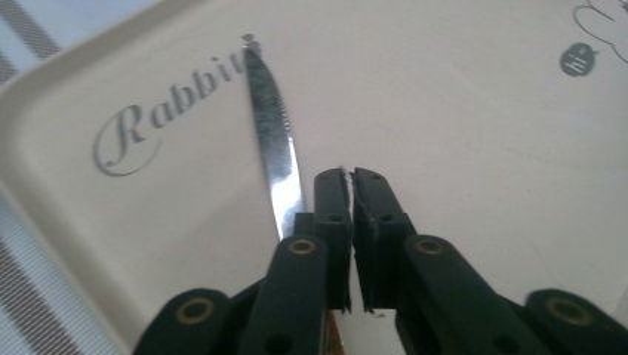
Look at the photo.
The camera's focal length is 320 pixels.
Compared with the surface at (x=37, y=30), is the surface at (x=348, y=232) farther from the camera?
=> No
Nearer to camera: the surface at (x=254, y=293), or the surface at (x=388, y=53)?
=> surface at (x=254, y=293)
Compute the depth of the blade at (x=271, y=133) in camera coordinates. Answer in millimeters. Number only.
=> 155
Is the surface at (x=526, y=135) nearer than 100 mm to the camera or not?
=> No
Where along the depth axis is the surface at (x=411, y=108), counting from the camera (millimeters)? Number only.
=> 168
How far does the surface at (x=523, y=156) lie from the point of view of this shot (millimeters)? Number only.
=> 163
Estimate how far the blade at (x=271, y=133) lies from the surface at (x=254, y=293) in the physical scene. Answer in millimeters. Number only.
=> 99
